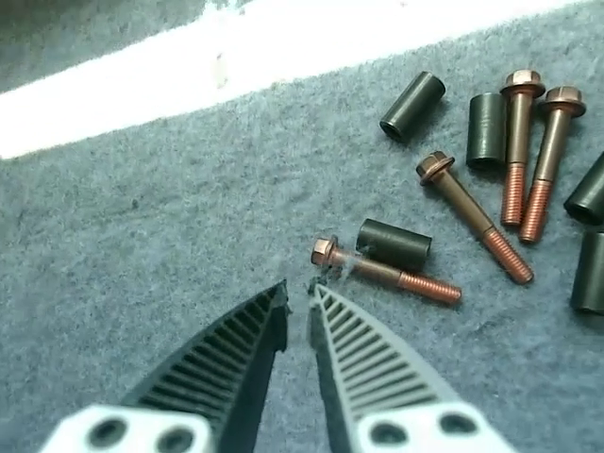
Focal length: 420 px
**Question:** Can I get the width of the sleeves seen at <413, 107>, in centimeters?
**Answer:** 1.9

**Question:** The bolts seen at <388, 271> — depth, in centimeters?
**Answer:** 21.1

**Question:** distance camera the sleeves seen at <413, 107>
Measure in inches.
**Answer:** 8.6

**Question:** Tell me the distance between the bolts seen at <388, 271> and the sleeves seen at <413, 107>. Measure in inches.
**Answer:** 3.3

